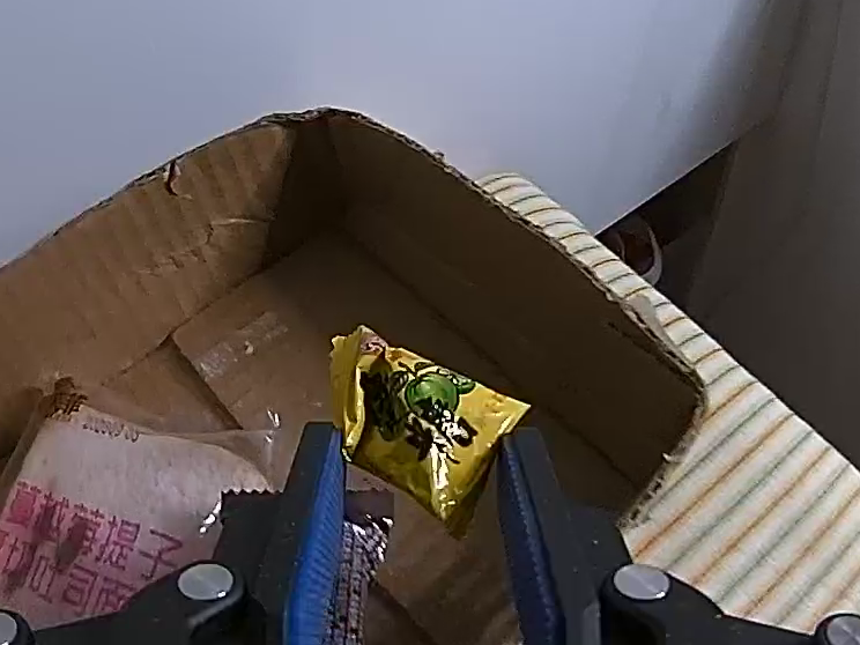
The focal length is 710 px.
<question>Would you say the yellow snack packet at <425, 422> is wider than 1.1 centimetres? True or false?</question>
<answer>True</answer>
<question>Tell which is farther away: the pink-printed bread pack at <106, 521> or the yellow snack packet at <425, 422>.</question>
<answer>I think the pink-printed bread pack.</answer>
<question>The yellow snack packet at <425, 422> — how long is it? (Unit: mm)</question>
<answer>About 31 millimetres.</answer>
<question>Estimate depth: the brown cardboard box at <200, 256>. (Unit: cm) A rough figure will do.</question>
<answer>It's about 24 centimetres away.</answer>
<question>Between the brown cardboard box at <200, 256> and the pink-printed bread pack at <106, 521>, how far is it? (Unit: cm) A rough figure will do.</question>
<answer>~11 centimetres</answer>
